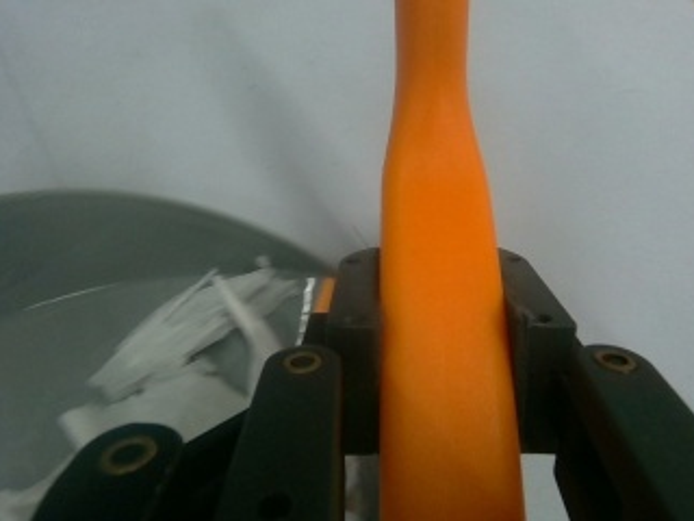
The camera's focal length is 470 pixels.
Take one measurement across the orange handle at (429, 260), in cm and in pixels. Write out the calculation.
True span ≈ 2.2 cm
Edge pixels: (382, 260), (497, 260)
Span in pixels = 497 - 382 = 115 px
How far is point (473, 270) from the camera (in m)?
0.086
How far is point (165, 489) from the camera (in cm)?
5.2
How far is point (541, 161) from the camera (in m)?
0.187
